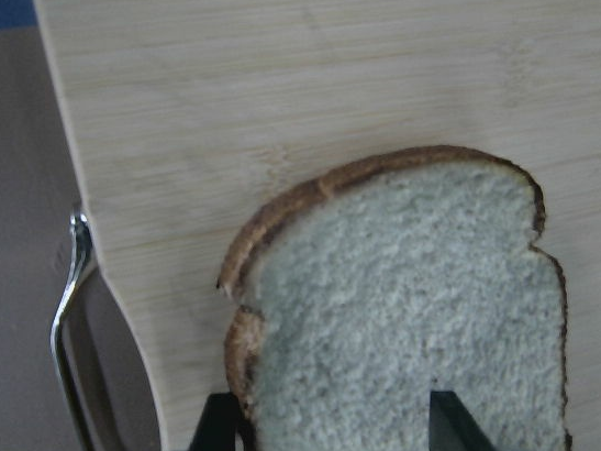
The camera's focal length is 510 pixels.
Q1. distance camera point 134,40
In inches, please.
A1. 4.6 inches

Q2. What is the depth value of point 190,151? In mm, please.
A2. 127 millimetres

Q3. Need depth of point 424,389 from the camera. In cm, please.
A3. 15.1 centimetres

